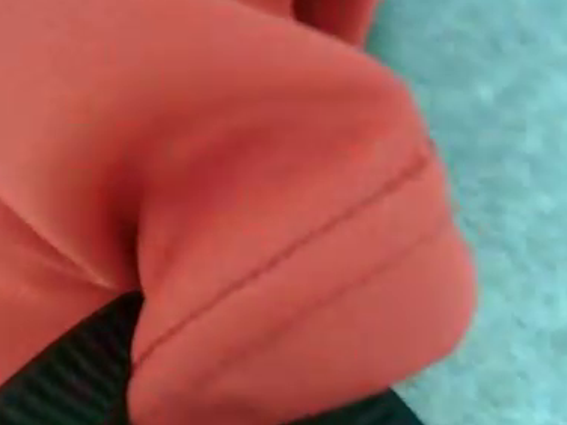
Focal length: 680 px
The distance between the camera and the spot at pixel [32, 392] comes out to 9.2 cm.
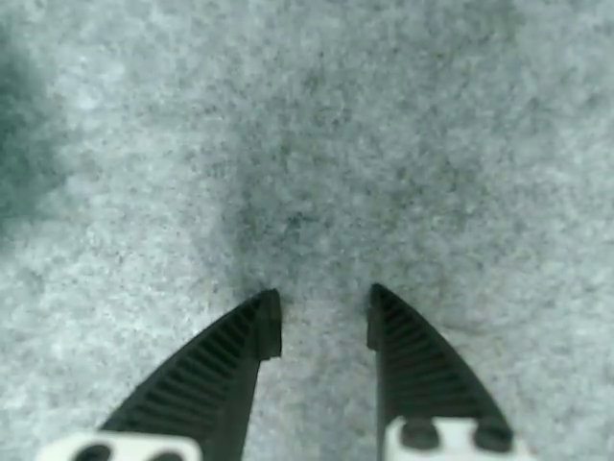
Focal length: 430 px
The distance between the camera and the spot at pixel [546, 187] comes out to 11.4 cm.
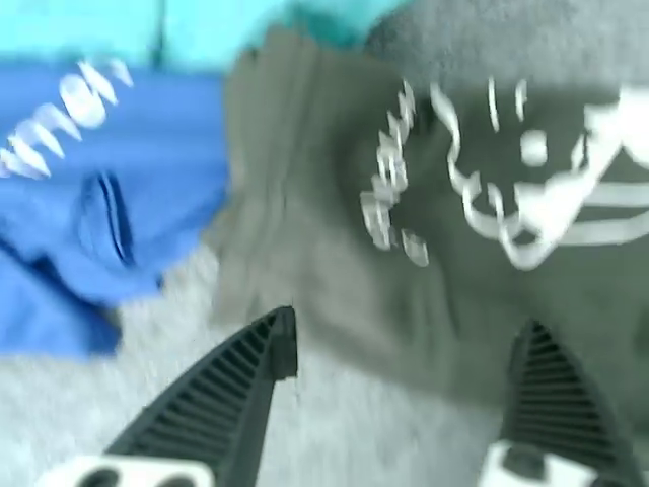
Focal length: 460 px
The distance between the camera and the blue shirt at [111, 193] comes out to 19.1 cm.
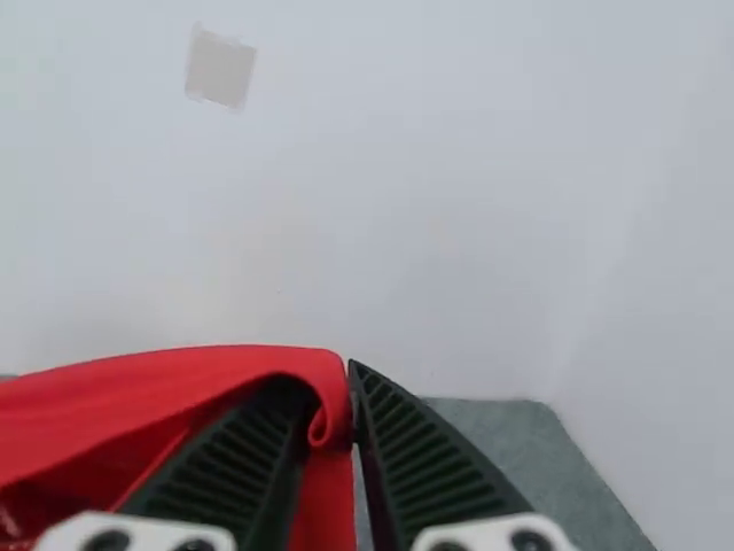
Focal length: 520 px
The distance between the camera and the spot at pixel [170, 122] comes out to 50.7 cm.
